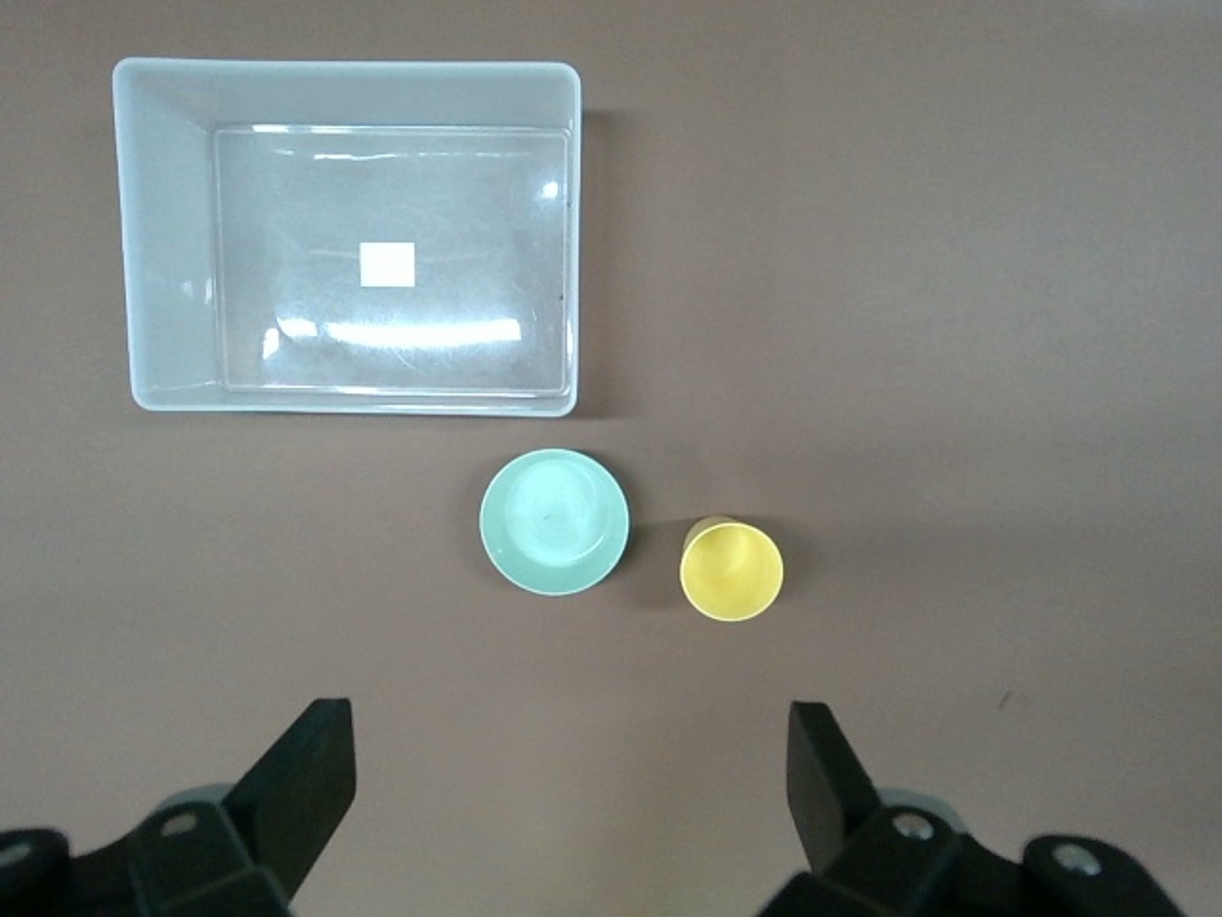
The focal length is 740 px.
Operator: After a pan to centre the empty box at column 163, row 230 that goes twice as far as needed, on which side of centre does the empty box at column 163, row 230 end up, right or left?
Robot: right
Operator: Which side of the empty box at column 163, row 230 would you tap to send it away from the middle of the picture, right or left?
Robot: right
